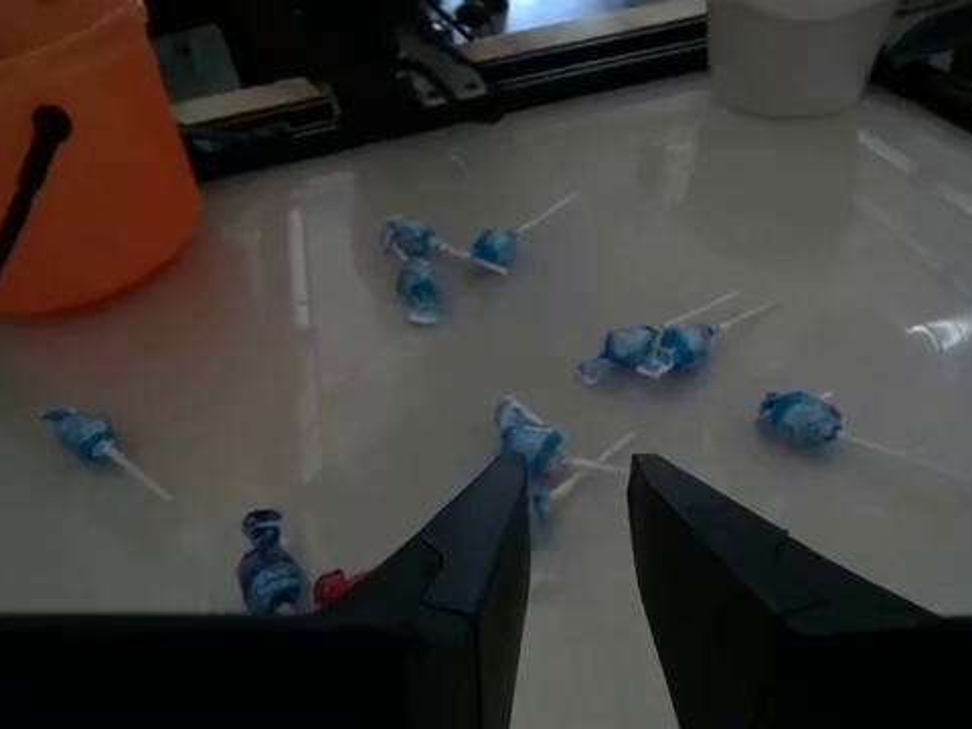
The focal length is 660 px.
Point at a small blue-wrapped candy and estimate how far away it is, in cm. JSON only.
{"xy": [796, 416], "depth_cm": 25.0}
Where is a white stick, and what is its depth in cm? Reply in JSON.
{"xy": [114, 454], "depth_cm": 28.3}
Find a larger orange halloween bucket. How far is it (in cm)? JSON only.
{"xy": [33, 189], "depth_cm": 29.9}
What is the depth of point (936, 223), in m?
0.355
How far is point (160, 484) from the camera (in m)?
0.277
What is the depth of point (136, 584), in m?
0.244
